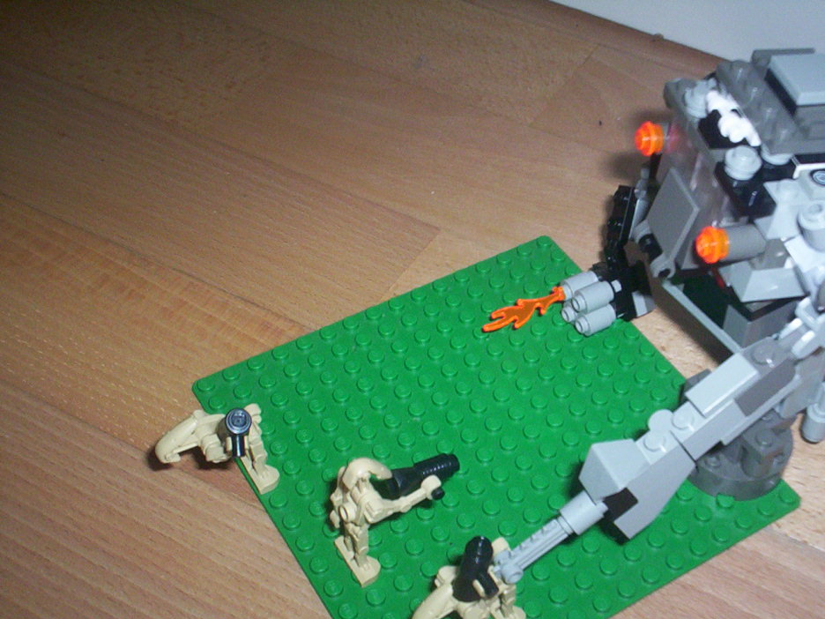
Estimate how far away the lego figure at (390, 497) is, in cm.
28.9
